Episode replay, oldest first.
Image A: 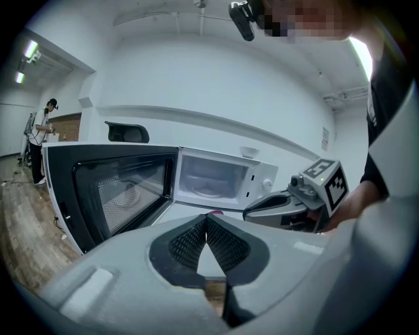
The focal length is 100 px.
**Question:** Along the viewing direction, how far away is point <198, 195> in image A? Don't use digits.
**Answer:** Forty-five centimetres.

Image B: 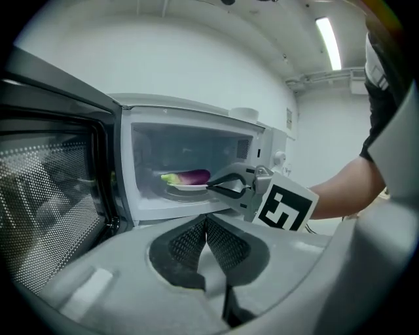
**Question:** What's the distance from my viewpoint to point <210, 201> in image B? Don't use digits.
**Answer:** Twenty-five centimetres.

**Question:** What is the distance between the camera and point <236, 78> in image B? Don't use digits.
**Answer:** One hundred twenty-four centimetres.

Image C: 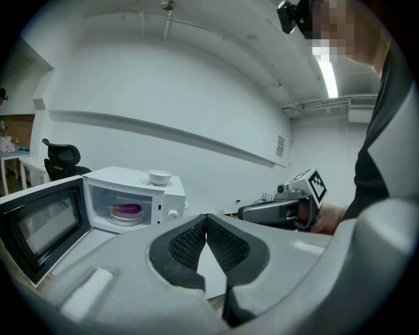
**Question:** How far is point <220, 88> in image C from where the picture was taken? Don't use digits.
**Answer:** One hundred forty-four centimetres.

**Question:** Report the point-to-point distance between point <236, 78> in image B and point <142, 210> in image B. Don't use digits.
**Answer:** One hundred ninety centimetres.

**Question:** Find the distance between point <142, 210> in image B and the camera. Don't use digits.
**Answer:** Eighteen centimetres.

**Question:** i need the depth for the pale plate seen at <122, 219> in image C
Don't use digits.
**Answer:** Thirty-four centimetres.

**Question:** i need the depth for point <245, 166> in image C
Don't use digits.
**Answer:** Two hundred one centimetres.

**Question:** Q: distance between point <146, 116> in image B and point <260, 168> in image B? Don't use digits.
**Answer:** Twenty-one centimetres.

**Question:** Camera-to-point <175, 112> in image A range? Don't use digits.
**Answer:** One hundred thirty-two centimetres.

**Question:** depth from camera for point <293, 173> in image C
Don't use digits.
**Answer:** Two hundred sixty-seven centimetres.

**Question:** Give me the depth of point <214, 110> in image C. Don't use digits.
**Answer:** One hundred forty-five centimetres.

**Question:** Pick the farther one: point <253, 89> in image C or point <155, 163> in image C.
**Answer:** Point <253, 89> in image C.

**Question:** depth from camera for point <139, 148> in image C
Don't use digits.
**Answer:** One hundred nineteen centimetres.

